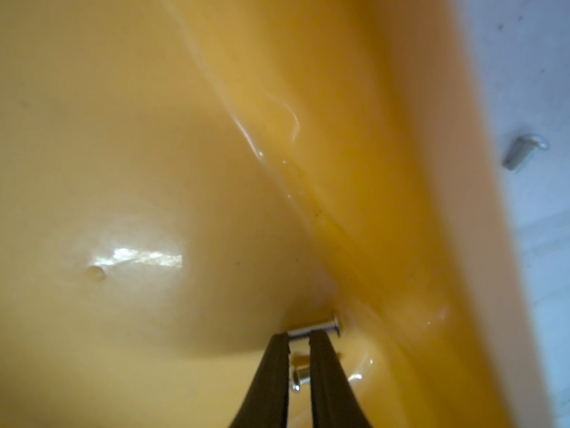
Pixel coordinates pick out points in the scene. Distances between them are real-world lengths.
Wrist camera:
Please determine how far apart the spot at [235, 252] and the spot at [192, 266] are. Approx. 1.6 cm.
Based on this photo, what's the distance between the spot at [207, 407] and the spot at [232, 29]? Approx. 13.5 cm.
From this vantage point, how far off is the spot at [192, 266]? Approx. 8.7 cm.
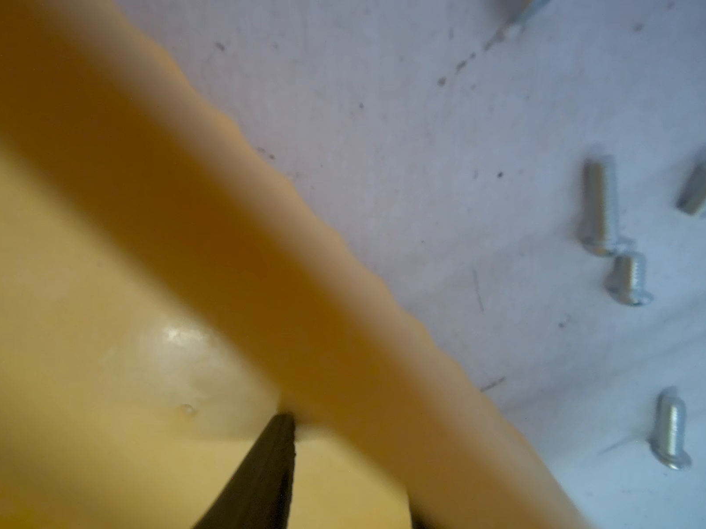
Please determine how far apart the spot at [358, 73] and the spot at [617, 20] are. Approx. 6.2 cm.
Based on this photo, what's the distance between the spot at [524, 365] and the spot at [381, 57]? Approx. 9.8 cm.
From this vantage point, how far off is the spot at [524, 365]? Approx. 10.1 cm.
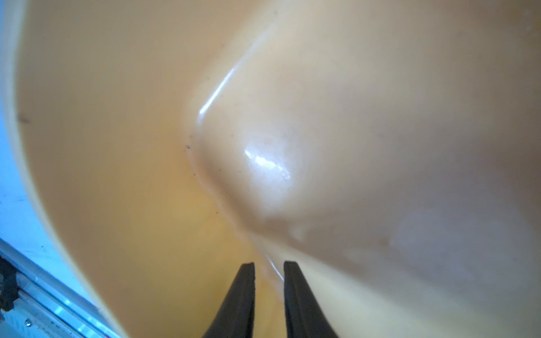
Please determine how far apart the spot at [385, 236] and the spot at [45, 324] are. Approx. 38.4 cm.
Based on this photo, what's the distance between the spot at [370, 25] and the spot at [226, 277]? Approx. 12.4 cm.
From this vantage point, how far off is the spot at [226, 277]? Approx. 10.3 cm.
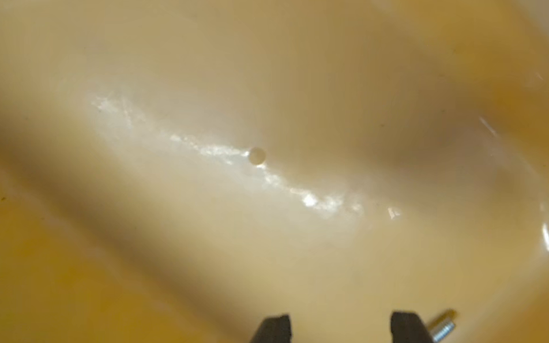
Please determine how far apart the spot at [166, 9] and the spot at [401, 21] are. Approx. 7.6 cm.
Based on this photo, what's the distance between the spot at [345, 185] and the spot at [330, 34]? Approx. 5.1 cm.
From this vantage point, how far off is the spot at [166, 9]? Approx. 12.8 cm.
